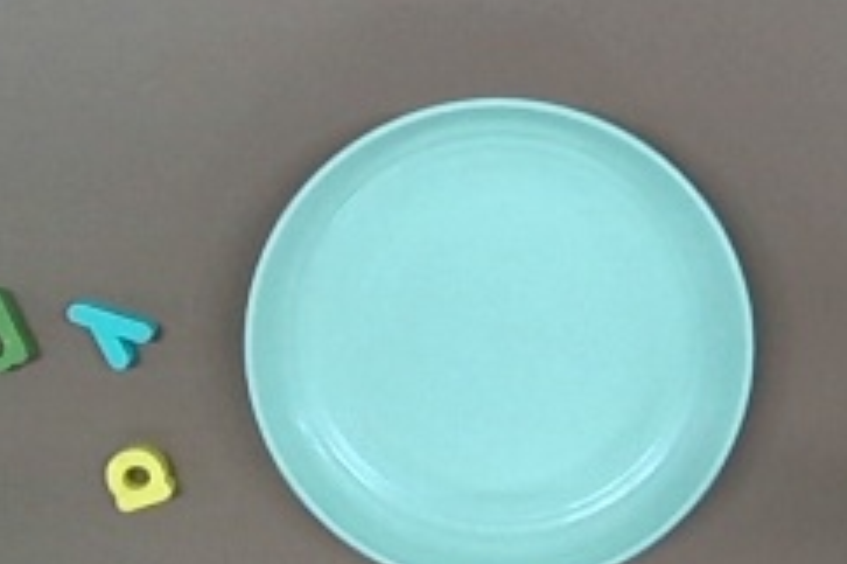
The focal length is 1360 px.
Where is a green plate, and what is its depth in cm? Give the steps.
Position in the image: (498, 341)
Opposite edges: (243, 346), (754, 346)
Span in pixels = 754 - 243 = 511 px
Real span ≈ 20.0 cm
Distance = focal length × real span / span in pixels = 1360 × 20.0 / 511 = 53.2 cm
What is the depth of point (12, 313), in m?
0.552
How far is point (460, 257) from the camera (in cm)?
54.2
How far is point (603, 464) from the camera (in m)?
0.559
